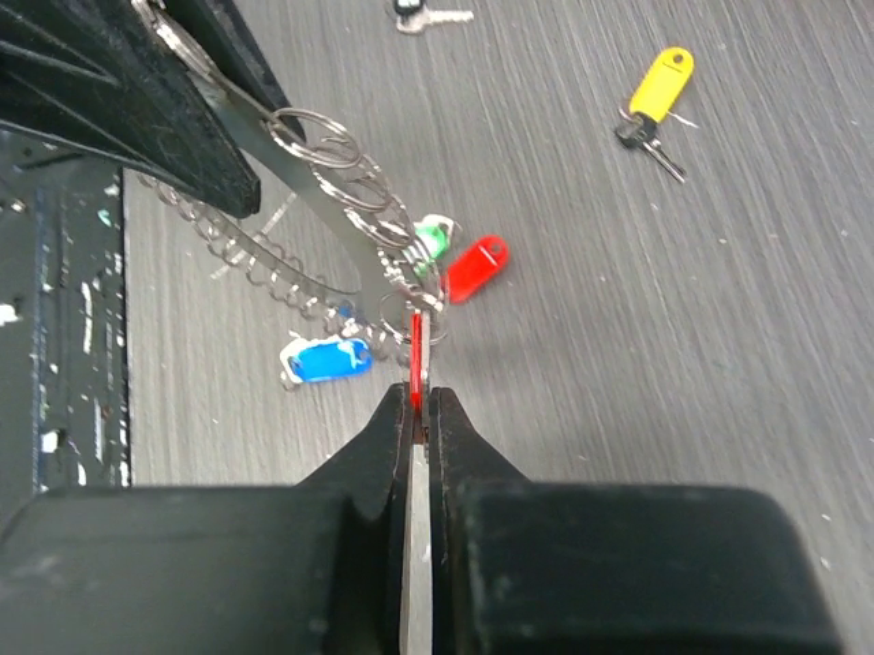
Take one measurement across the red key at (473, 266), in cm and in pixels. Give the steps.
Physical size ≈ 2.2 cm
Opposite edges: (462, 255), (487, 282)
Apparent size = √((487 - 462)² + (282 - 255)²) = 37 px
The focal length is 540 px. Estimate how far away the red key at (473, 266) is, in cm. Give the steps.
Distance = focal length · physical size / apparent size = 540 · 2.2 / 37 = 32.1 cm
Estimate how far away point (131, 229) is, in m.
0.371
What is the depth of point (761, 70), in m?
0.324
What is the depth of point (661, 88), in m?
0.320
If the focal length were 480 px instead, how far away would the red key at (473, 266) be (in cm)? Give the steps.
Distance = focal length · physical size / apparent size = 480 · 2.2 / 37 = 28.5 cm
